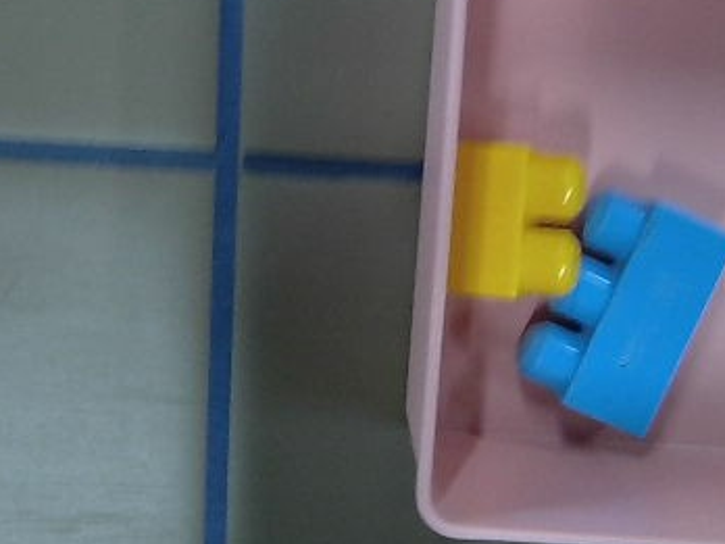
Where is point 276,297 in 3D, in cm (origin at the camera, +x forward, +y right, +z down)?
(43.1, -3.9, 1.1)

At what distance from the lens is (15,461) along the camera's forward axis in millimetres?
429

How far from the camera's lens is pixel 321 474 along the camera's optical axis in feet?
1.444

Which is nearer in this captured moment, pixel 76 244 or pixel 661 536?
pixel 661 536

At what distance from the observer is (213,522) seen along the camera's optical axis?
0.438 metres

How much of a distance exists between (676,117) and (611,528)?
0.193 m

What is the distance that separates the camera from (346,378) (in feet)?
1.434

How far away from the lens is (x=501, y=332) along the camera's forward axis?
0.439 metres

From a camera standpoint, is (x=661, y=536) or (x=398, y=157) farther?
(x=398, y=157)

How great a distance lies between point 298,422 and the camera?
0.437 metres

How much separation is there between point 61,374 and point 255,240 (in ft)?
0.340

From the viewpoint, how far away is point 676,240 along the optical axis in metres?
0.407

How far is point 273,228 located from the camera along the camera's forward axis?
0.428 m

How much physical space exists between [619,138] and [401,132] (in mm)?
99

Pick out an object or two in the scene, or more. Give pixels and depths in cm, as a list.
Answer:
- box (721, 517): 36.1 cm

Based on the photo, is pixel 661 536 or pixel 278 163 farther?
pixel 278 163

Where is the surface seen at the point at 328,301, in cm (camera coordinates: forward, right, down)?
(43.3, -1.5, 1.3)

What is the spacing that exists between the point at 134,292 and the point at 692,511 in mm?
245
